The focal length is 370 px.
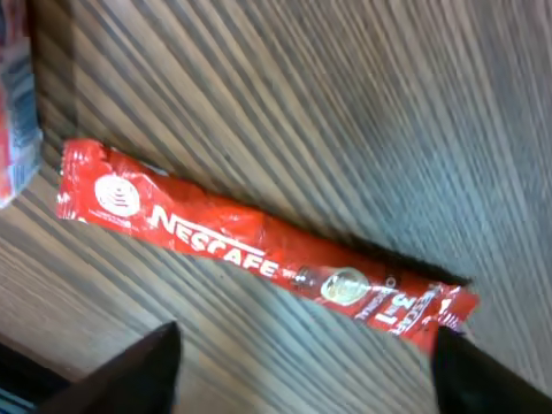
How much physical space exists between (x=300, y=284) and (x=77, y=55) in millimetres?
102

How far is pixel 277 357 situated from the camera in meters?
0.193

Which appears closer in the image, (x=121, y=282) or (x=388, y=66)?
(x=388, y=66)

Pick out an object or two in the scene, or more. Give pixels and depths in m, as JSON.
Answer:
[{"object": "red Nescafe stick sachet", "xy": [263, 248], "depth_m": 0.135}]

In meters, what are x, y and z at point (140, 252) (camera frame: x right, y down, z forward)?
(-0.055, 0.019, 0.157)

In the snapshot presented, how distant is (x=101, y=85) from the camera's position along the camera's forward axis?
0.114 m

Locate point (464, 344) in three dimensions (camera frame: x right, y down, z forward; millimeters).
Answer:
(40, 29, 76)

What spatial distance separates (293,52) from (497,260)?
10.5 centimetres

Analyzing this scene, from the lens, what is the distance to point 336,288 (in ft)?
0.454

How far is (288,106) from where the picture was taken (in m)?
0.109

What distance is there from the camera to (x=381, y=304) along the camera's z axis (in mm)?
143

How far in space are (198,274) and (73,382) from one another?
0.485 feet

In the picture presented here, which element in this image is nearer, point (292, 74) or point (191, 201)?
point (292, 74)

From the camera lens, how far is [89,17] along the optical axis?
0.102 m

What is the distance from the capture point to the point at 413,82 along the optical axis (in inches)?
3.89

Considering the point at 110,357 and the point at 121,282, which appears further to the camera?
the point at 110,357

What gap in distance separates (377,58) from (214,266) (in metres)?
0.102

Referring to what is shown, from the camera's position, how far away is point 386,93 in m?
0.102
